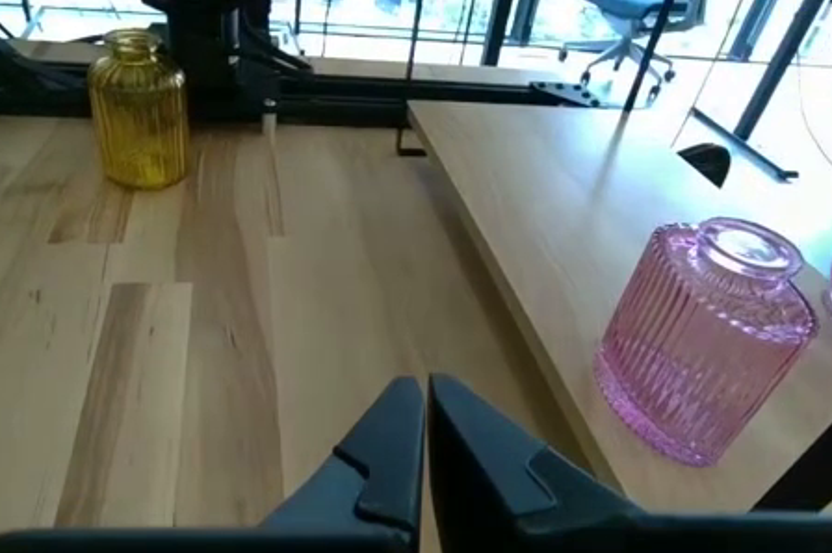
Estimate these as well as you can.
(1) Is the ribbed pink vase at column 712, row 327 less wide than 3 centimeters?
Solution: no
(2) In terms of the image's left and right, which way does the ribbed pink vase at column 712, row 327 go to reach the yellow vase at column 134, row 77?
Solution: left
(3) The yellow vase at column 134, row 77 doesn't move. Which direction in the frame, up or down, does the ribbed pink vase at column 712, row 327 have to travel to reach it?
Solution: up
